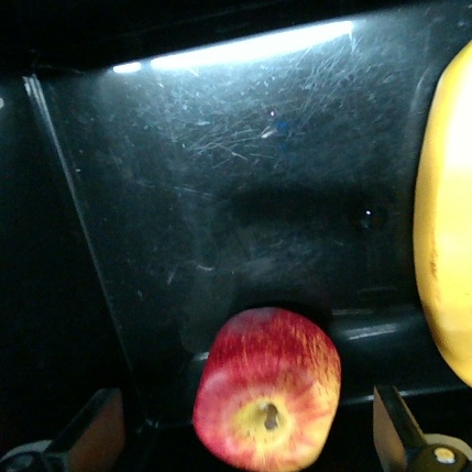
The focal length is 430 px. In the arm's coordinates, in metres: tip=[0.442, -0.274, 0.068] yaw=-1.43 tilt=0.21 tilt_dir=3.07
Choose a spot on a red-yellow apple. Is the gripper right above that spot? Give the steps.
Red-yellow apple: pixel (269, 405)
Spot straight below the gripper: (254, 372)
Error right in the image ≈ 0.006 m
Error up in the image ≈ -0.015 m
Image right, in the arm's axes = (cos(yaw), sin(yaw)) = (cos(-1.43), sin(-1.43)) = (0.140, -0.990)
Image up, in the arm's axes = (-sin(yaw), cos(yaw)) = (0.990, 0.140)
Move = error right × image right + error up × image up = 0.006 × (0.140, -0.990) + (-0.015) × (0.990, 0.140) = (-0.014, -0.008) m
Goal = tip + move = (0.442, -0.274) + (-0.014, -0.008) = (0.428, -0.282) m
Distance to move = √((-0.014)² + (-0.008)²) = 0.016 m
Lined up (within 0.02 m)? 0.016 < 0.02, so yes
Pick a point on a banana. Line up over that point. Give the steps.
Banana: pixel (470, 208)
Spot straight below the gripper: (254, 372)
Error right in the image ≈ 0.092 m
Error up in the image ≈ 0.065 m
Image right, in the arm's axes = (cos(yaw), sin(yaw)) = (cos(-1.43), sin(-1.43)) = (0.140, -0.990)
Image up, in the arm's axes = (-sin(yaw), cos(yaw)) = (0.990, 0.140)
Move = error right × image right + error up × image up = 0.092 × (0.140, -0.990) + 0.065 × (0.990, 0.140) = (0.077, -0.082) m
Goal = tip + move = (0.442, -0.274) + (0.077, -0.082) = (0.519, -0.356) m
Distance to move = √(0.077² + (-0.082)²) = 0.112 m
Lined up before moving (within 0.02 m)? 0.112 ≥ 0.02, so no
